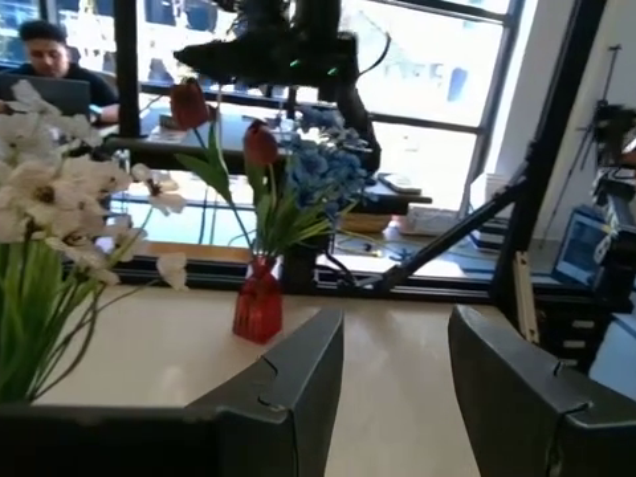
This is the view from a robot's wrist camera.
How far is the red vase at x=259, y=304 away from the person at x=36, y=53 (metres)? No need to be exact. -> 2.3
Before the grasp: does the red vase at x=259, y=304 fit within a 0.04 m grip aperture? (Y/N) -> N
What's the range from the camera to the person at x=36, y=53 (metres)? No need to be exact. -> 2.1
